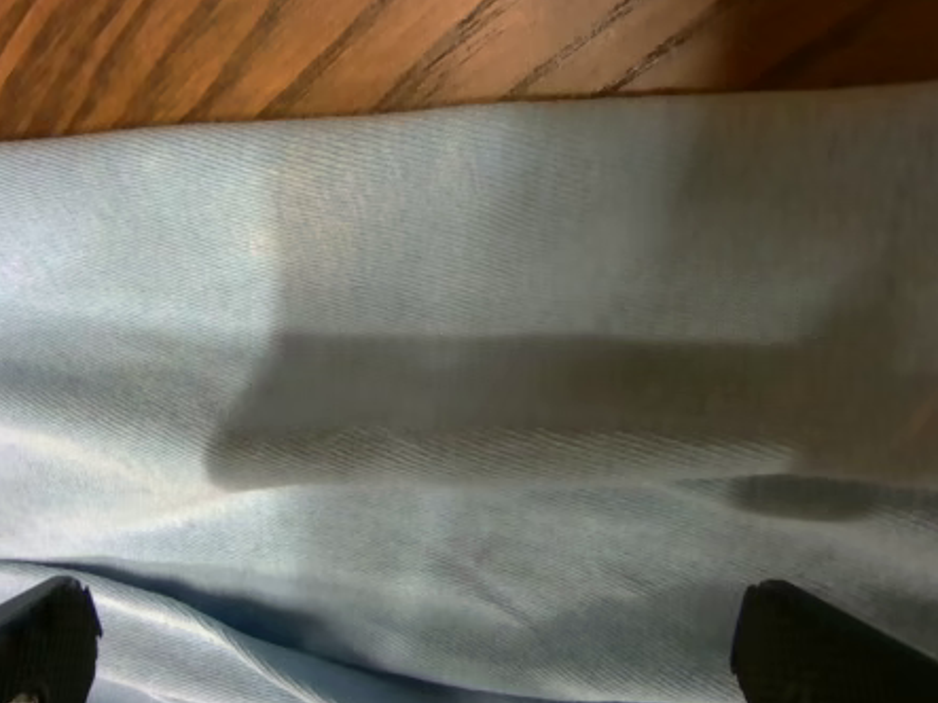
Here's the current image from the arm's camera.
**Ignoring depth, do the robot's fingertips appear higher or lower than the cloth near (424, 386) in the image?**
In the image, the robot's fingertips appear lower than the cloth near (424, 386).

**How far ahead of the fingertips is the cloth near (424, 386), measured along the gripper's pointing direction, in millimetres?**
The along-axis distance from the fingertips to the cloth near (424, 386) works out to 37 millimetres.

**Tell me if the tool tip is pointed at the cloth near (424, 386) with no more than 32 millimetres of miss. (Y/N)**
Y

